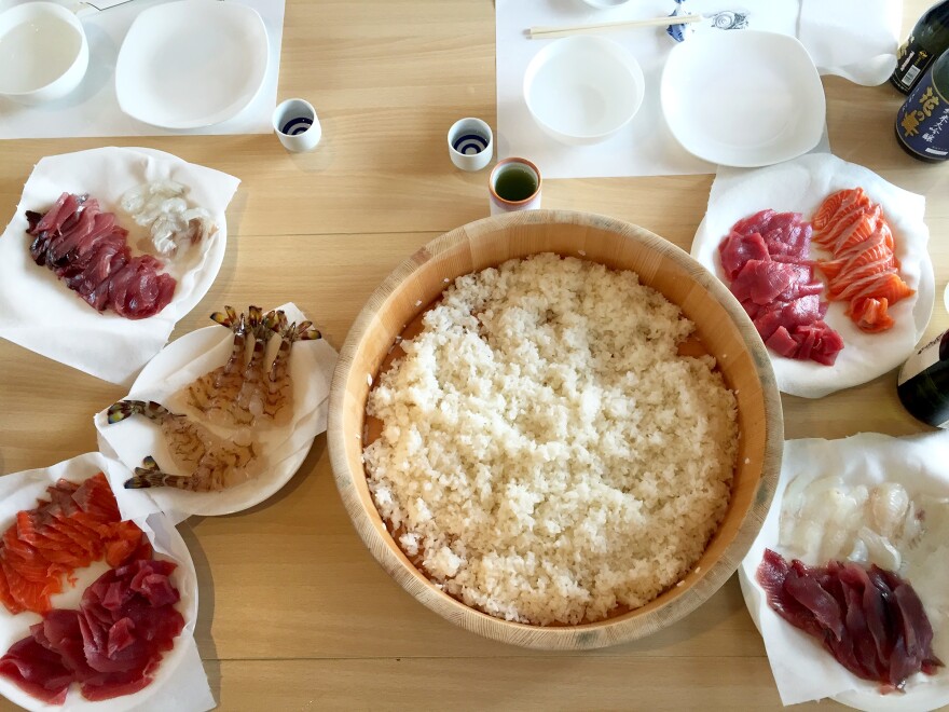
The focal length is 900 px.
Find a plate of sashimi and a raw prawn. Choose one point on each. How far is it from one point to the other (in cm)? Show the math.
Plate of sashimi: pixel (821, 267), depth ~ 104.4 cm
Raw prawn: pixel (189, 452), depth ~ 98.7 cm
Gap across the image ~ 74.3 cm
Depth gap = 104.4 - 98.7 = 5.7 cm
Distance = sqrt(gap across the image**2 + depth gap**2) = sqrt(74.3**2 + 5.7**2) = 74.5 cm
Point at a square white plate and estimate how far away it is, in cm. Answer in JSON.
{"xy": [742, 97], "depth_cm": 114.5}
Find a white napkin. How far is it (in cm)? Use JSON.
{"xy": [806, 199], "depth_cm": 108.0}
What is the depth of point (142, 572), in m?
0.938
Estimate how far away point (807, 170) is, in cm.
108.1
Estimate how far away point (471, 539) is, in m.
0.915
